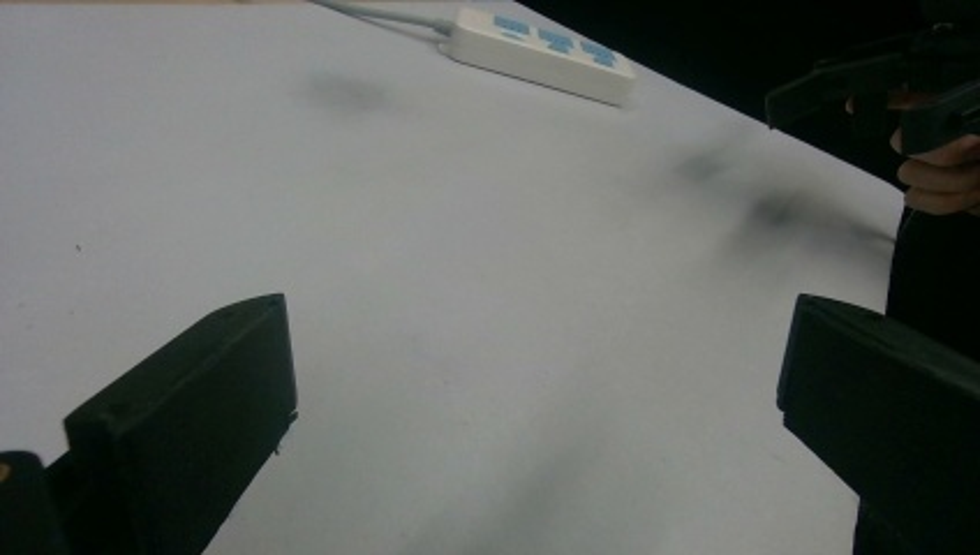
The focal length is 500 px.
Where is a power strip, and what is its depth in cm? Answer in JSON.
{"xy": [495, 42], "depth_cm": 42.0}
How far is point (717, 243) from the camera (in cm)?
31.7
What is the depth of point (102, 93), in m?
0.260
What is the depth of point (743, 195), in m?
0.384
